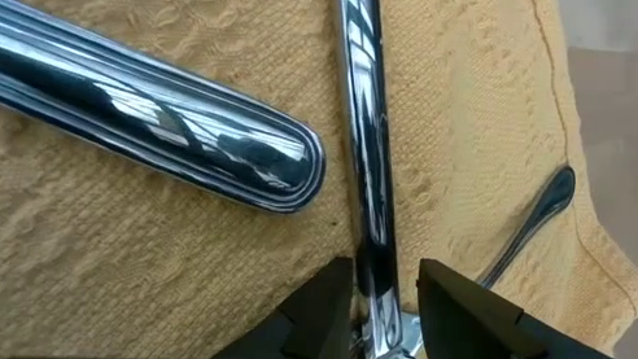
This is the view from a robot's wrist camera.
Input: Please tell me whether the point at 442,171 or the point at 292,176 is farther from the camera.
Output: point at 442,171
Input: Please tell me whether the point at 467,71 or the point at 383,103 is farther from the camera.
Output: point at 467,71
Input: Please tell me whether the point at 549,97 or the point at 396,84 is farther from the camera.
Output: point at 549,97
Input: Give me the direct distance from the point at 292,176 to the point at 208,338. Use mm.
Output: 39
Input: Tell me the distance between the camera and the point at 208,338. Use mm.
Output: 89
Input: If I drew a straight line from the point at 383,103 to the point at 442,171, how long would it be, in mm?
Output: 33
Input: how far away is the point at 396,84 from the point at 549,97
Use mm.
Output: 81
